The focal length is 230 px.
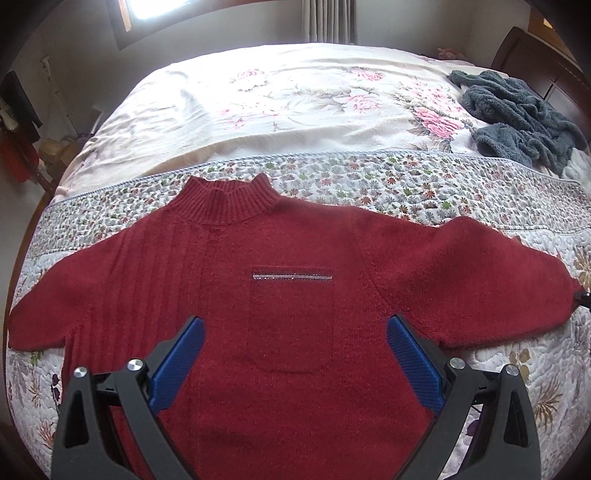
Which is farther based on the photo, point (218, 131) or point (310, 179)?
point (218, 131)

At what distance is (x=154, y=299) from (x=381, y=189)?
0.34 meters

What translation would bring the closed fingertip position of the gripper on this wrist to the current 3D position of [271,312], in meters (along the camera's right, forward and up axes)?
(-0.024, 0.089, -0.027)

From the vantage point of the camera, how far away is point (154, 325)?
21.1 cm

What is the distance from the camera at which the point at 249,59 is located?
0.64 meters

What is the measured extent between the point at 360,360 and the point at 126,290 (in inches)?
11.43

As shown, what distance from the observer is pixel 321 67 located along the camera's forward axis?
21.82 inches

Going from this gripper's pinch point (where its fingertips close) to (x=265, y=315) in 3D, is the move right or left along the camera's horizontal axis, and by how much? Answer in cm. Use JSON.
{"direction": "left", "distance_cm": 3.0}

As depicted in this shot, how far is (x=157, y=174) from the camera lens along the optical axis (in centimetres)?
35.4

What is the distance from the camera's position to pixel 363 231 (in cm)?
26.6

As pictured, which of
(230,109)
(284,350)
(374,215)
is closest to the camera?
(284,350)

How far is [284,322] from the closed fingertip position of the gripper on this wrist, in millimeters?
91

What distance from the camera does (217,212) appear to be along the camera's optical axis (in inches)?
11.23

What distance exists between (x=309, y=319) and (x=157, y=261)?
0.20 m

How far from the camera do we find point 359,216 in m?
0.28

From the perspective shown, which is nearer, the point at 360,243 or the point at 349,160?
the point at 360,243

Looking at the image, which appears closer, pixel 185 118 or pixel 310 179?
pixel 310 179

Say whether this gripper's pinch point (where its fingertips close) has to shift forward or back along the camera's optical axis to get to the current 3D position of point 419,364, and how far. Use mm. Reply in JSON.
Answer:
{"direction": "back", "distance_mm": 56}

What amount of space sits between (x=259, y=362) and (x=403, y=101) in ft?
2.01

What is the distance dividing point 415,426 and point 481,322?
0.13m

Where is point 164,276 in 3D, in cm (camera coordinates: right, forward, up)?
(-16.0, 24.3, -3.1)

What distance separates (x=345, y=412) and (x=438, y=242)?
0.21 m

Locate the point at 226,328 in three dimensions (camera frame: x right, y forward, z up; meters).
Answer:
(-0.069, 0.213, -0.078)

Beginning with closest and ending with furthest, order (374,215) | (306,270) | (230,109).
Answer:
(306,270), (374,215), (230,109)

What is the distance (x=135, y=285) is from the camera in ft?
0.78

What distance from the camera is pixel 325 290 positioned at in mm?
231

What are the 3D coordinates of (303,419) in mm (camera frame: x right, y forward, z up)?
(7, 162, -150)
